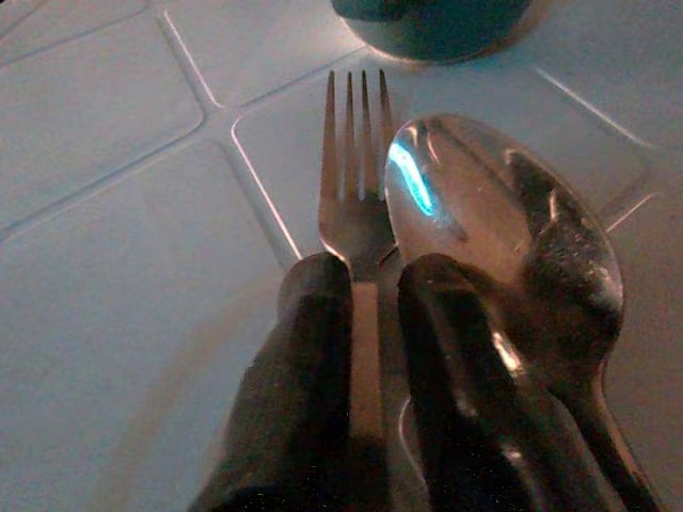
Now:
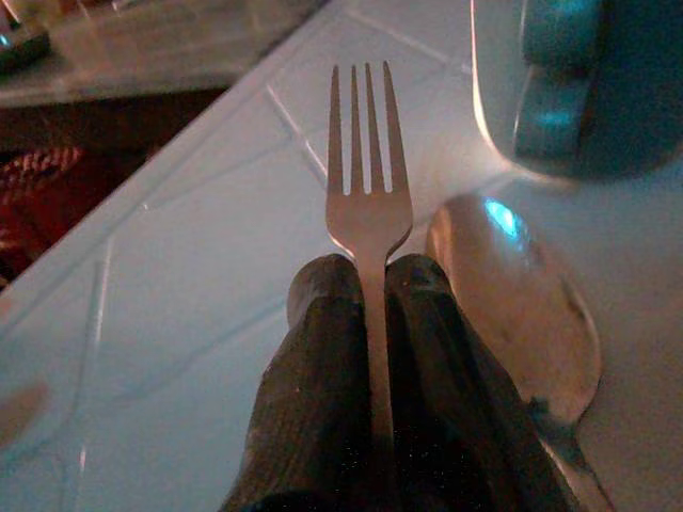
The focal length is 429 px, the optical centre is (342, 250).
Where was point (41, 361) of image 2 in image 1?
out of view
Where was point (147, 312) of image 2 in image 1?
out of view
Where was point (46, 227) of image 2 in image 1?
out of view
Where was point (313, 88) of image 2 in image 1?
out of view
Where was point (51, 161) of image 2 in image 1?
out of view
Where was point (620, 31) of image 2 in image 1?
out of view
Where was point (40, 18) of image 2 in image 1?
out of view
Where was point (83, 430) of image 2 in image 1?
out of view
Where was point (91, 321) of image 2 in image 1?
out of view
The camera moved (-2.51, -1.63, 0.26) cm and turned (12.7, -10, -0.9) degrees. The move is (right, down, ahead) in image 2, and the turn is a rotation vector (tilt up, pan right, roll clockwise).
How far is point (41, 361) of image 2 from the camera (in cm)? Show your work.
In image 1: out of view, so can't triangulate
Estimated depth ≈ 14.5 cm
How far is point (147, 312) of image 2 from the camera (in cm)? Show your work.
In image 1: out of view, so can't triangulate
Estimated depth ≈ 15.1 cm
